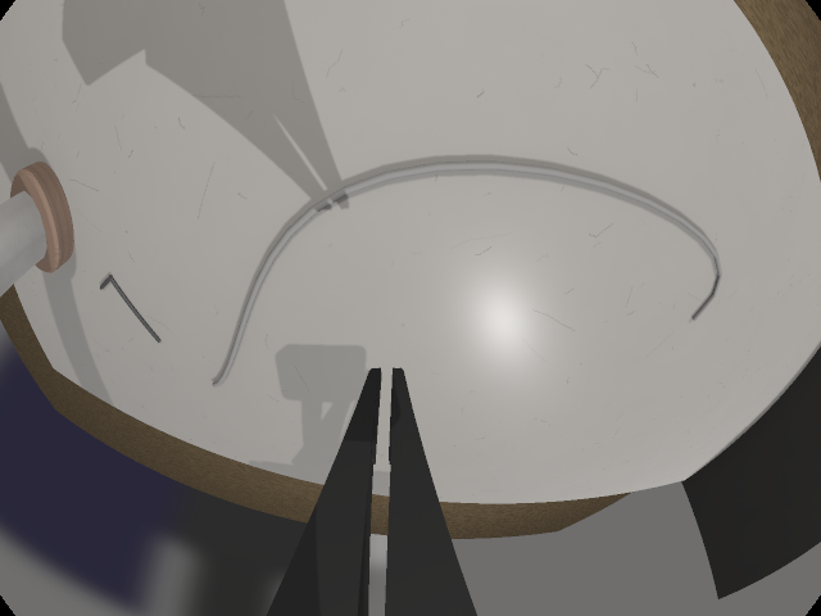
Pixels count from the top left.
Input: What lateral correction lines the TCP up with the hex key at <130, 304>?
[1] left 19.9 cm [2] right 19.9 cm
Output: [1]
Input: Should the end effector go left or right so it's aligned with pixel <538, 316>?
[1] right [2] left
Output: [1]
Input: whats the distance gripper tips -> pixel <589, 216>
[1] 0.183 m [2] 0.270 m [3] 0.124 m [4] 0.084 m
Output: [3]
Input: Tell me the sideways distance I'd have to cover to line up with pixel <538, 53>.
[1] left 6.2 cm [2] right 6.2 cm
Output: [2]
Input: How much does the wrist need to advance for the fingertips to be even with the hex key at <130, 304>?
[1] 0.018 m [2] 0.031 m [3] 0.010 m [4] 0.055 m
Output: [4]
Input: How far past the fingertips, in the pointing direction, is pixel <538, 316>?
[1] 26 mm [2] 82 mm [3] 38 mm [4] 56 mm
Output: [4]
